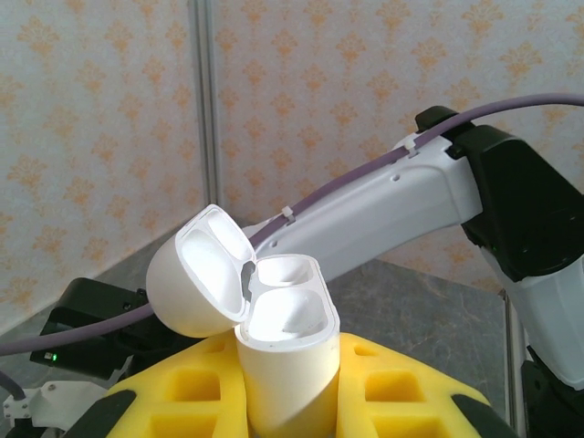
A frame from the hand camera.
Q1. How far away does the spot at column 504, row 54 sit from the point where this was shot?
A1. 57.3 cm, roughly.

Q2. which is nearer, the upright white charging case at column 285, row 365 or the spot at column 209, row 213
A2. Looks like the upright white charging case at column 285, row 365.

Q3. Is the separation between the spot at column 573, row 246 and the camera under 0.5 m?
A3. yes

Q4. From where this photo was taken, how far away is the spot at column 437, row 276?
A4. It's roughly 72.2 cm from the lens.

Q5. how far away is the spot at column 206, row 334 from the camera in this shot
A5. Maybe 6.7 cm.

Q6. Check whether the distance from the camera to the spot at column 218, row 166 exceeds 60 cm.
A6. yes

